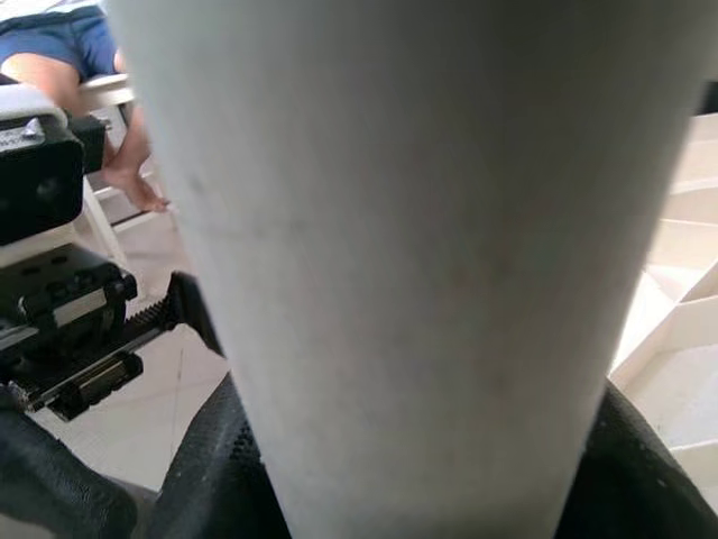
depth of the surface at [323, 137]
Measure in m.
0.042
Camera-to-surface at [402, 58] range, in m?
0.039
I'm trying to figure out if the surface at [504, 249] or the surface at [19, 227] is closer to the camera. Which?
surface at [504, 249]
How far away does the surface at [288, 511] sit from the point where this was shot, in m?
0.062
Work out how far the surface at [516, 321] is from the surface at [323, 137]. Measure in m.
0.029
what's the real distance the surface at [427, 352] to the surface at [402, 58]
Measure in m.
0.031
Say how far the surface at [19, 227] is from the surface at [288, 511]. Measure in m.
0.163
